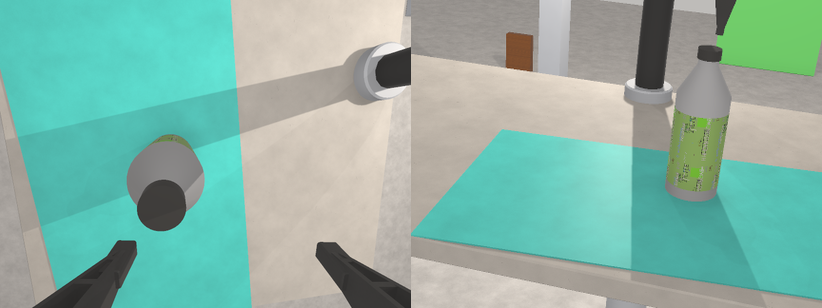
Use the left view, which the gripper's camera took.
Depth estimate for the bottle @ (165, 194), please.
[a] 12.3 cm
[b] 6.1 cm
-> a
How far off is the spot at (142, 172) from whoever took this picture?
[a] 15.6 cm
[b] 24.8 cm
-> a
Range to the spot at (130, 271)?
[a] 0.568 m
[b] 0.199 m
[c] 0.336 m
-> c
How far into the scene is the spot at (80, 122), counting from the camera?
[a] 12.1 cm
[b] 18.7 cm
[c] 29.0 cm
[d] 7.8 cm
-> c
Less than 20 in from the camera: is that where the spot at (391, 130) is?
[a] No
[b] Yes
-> a
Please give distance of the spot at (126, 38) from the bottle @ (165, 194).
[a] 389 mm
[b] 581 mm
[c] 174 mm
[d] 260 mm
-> d
